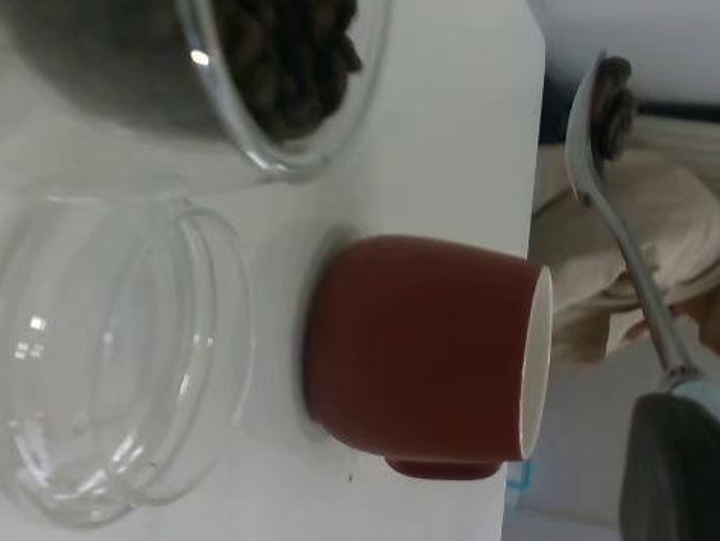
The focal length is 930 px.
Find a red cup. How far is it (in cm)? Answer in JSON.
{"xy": [427, 342], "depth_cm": 34.3}
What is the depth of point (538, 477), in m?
1.568
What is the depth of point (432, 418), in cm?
34.6
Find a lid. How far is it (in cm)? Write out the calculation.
Position in the image: (113, 345)
Endpoints: (109, 519), (116, 205)
Size in the image = sqrt((116 - 109)^2 + (519 - 205)^2) = 314 px
Physical size: about 8.5 cm
Depth = focal length * physical size / size in the image = 930 * 8.5 / 314 = 25.2 cm
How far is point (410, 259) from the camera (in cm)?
36.6
